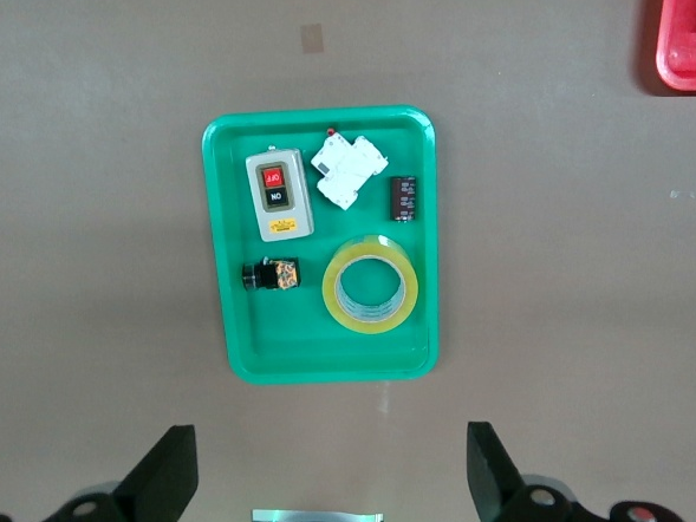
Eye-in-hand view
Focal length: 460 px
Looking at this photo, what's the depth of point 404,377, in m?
About 0.580 m from the camera.

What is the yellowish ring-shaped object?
It is a roll of tape.

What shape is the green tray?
It is a rectangle with rounded corners.

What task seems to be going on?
The gripper seems to be positioned over a tray of electrical parts and other items, perhaps to pick or sort them.

